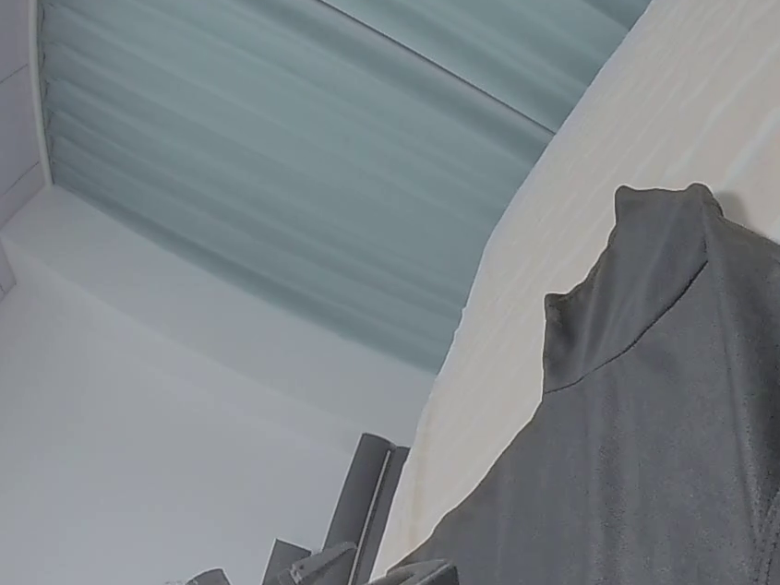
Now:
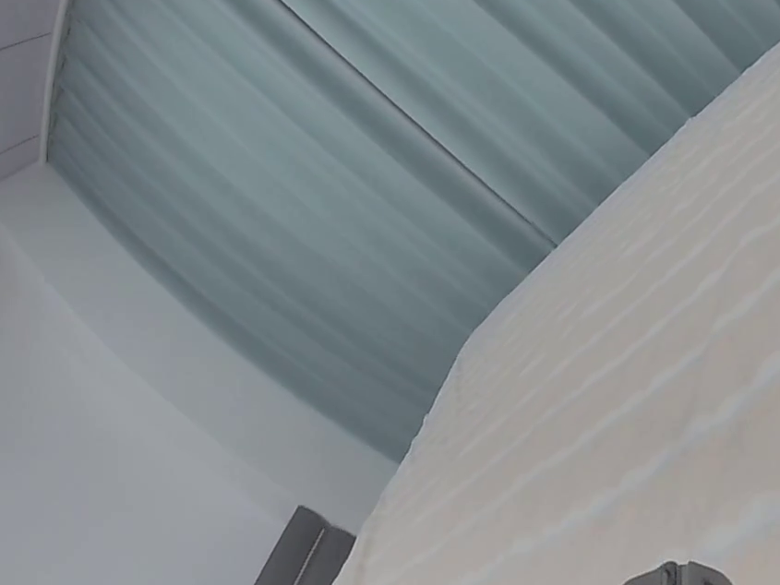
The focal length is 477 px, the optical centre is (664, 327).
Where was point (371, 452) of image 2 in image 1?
[421, 372]
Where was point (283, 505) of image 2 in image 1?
[348, 436]
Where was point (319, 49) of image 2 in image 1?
out of view
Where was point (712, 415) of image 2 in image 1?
[676, 163]
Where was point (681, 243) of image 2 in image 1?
[657, 75]
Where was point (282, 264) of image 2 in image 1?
[303, 210]
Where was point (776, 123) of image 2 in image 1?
out of view
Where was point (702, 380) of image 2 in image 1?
[670, 147]
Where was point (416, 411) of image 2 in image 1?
[456, 324]
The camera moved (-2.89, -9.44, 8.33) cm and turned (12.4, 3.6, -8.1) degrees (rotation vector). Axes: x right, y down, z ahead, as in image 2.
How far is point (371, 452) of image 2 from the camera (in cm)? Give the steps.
Match in image 1: (421, 372)
Lens distortion: too large to triangulate
Depth ≈ 234.4 cm
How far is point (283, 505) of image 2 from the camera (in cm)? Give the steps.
Match in image 1: (348, 436)
Lens distortion: too large to triangulate
Depth ≈ 175.3 cm
